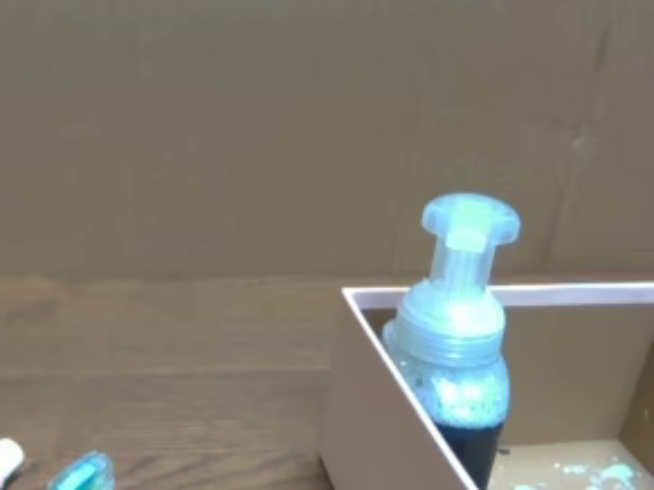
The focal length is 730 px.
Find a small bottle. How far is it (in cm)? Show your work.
Pixel: (443, 331)
Edge pixels: (382, 337), (499, 343)
Size in pixels = √((499 − 382)² + (343 − 337)²) = 117 px
Physical size ≈ 4.5 cm
Depth = focal length × physical size ÷ size in pixels = 730 × 4.5 ÷ 117 = 28.1 cm
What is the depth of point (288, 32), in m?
0.532
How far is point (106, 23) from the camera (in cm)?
51.5
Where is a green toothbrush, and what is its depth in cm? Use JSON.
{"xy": [79, 486], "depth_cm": 35.1}
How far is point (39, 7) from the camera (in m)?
0.506
